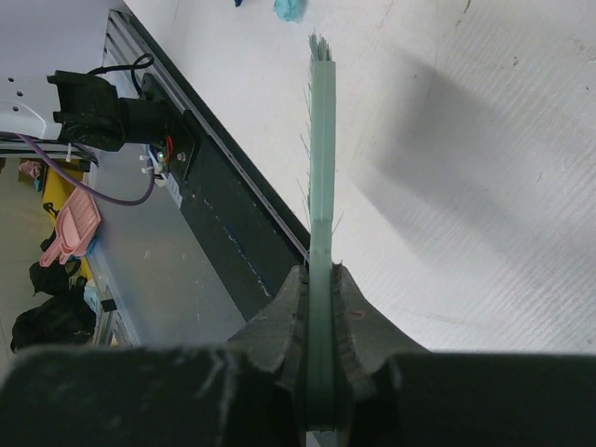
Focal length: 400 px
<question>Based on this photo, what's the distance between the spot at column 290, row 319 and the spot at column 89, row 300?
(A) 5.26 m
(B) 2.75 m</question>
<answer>(B) 2.75 m</answer>
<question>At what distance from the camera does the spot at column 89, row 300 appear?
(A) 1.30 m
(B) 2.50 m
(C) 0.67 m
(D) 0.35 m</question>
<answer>(B) 2.50 m</answer>
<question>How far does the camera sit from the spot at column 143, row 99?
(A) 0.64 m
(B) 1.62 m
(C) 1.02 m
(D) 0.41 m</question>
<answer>(A) 0.64 m</answer>
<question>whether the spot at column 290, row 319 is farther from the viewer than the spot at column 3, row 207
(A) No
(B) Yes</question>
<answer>(A) No</answer>
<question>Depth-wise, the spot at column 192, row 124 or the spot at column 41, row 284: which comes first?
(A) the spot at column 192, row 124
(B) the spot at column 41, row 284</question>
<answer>(A) the spot at column 192, row 124</answer>
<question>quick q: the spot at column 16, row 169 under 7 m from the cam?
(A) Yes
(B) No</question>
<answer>(A) Yes</answer>
